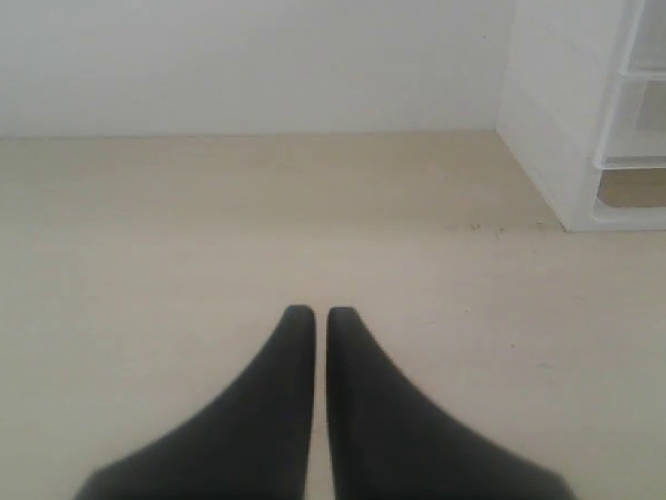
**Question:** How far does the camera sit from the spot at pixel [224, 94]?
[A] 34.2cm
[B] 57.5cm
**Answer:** [B] 57.5cm

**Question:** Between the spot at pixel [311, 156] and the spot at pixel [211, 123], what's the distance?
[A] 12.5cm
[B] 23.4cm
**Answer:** [A] 12.5cm

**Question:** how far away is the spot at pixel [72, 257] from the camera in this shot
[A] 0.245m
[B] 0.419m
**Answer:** [B] 0.419m

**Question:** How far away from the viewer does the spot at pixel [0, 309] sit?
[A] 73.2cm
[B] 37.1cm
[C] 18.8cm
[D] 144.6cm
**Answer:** [B] 37.1cm

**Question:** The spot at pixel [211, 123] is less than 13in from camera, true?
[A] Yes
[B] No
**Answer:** [B] No

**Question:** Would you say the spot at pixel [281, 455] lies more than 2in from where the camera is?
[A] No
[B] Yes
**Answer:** [B] Yes

